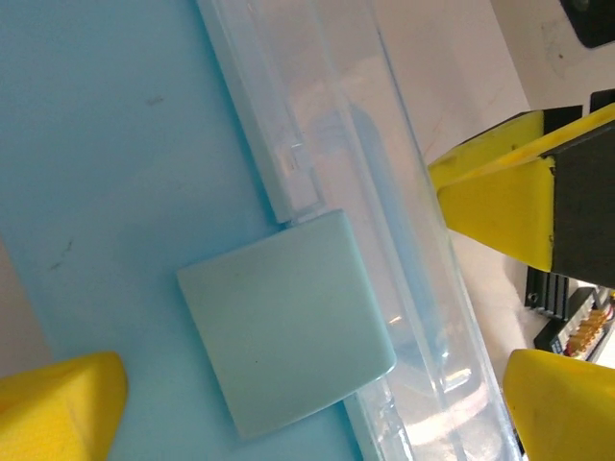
How far away does pixel (387, 49) sit from the point where this was shot (m)? Reply in plain English.
It's about 0.365 metres away.
Please compare pixel (184, 446) and pixel (505, 189) and say which is nearer to the camera. Reply in plain English.
Pixel (184, 446), I think.
Tell me the distance from the camera to pixel (333, 340). Report lengths in m. Reply in plain English.
0.099 metres, roughly.
How do pixel (538, 132) and pixel (288, 384) compare, which is closer to the camera? Reply in plain English.
That would be pixel (288, 384).
Measure pixel (538, 132) to pixel (288, 384), straight line. Report lengths in m. Reply in plain English.
Approximately 0.153 metres.
Find the depth of pixel (166, 353). Report lengths in m. Reply in plain English.
Approximately 0.093 metres.
